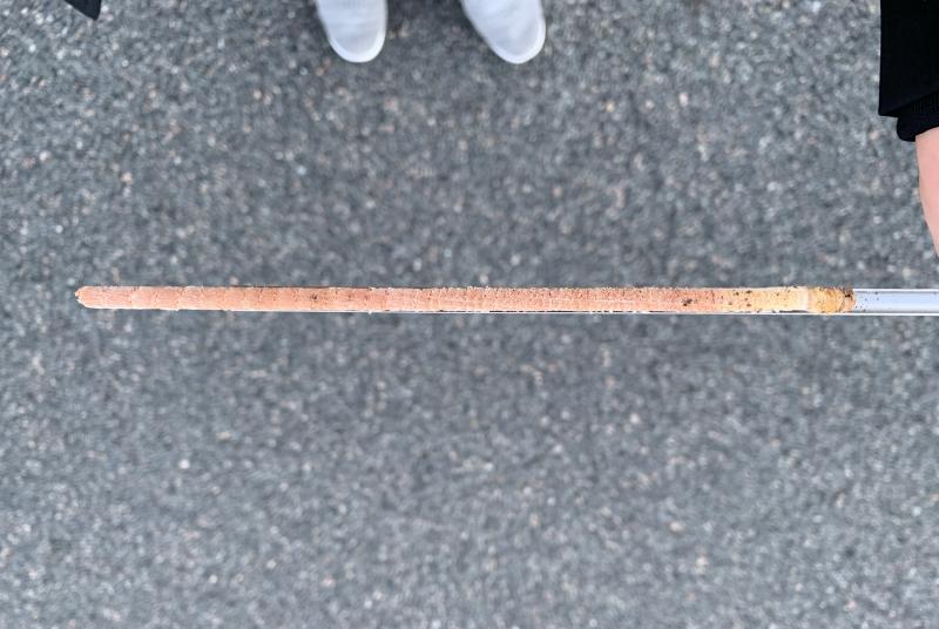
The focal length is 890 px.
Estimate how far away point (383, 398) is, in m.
0.270
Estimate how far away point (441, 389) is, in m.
0.270
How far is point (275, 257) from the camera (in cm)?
26.8
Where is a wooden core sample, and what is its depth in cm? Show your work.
Pixel: (468, 298)
Endpoints: (81, 298), (850, 304)
Size in the image = √((850 − 81)² + (304 − 298)²) = 769 px
Actual size ≈ 17.5 cm
Distance from the camera = focal length × actual size ÷ size in the image = 890 × 17.5 ÷ 769 = 20.3 cm
